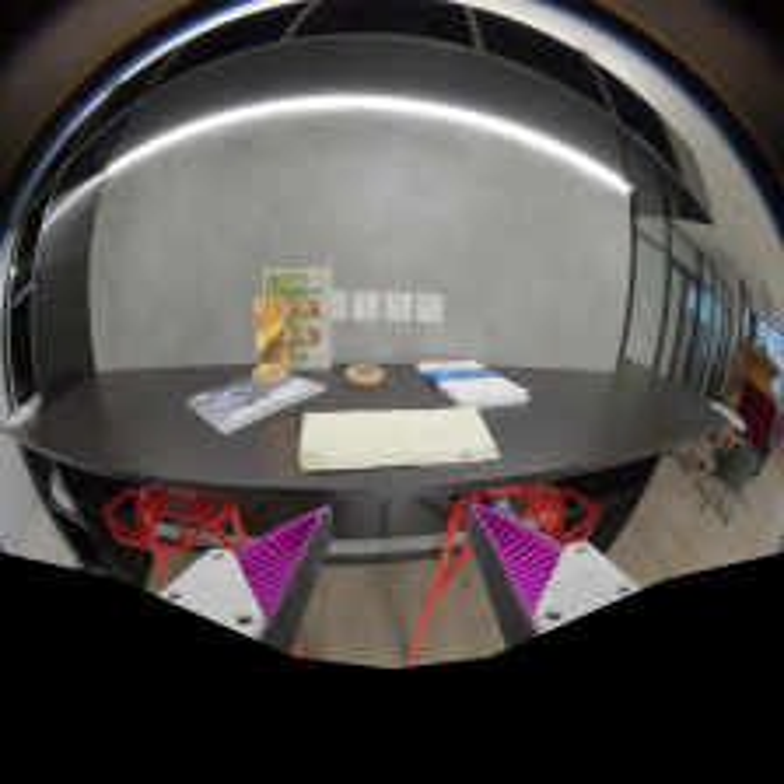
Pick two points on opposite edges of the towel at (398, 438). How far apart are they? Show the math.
Real span ≈ 34.5 cm
Opposite edges: (301, 443), (486, 434)
Span in pixels = √((486 - 301)² + (443 - 434)²) = 185 px
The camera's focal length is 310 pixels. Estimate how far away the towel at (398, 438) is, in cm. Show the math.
Distance = focal length · real span / span in pixels = 310 · 34.5 / 185 = 57.8 cm
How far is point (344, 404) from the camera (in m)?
0.709
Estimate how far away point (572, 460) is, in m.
0.520
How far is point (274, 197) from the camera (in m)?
0.761
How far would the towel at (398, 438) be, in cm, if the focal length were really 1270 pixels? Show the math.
Distance = focal length · real span / span in pixels = 1270 · 34.5 / 185 = 236.8 cm
